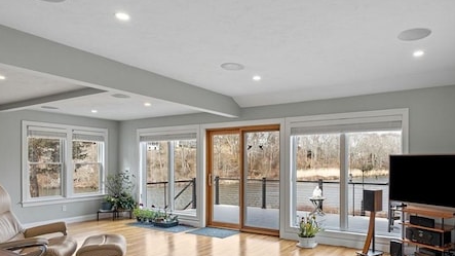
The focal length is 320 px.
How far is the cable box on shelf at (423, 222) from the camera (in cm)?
405.1
